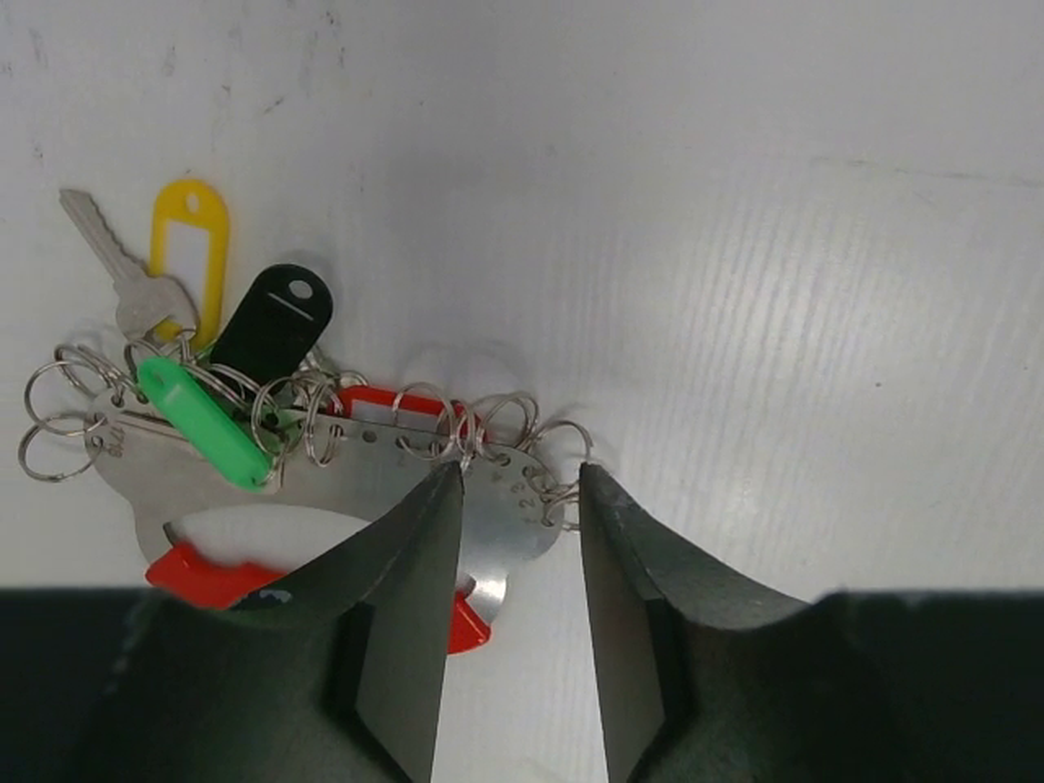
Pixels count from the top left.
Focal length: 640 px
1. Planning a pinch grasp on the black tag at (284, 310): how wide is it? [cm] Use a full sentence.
From the image, the width of the black tag at (284, 310) is estimated at 2.2 cm.
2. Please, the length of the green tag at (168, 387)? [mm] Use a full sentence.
Based on the photo, the length of the green tag at (168, 387) is estimated at 47 mm.
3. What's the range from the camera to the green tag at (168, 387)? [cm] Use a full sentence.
Measured from the camera, the green tag at (168, 387) is 17.8 cm away.
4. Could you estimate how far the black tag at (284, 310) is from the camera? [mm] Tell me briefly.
The depth of the black tag at (284, 310) is 174 mm.
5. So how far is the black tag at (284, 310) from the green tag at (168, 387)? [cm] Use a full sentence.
As the crow flies, the black tag at (284, 310) to the green tag at (168, 387) is 4.0 cm.
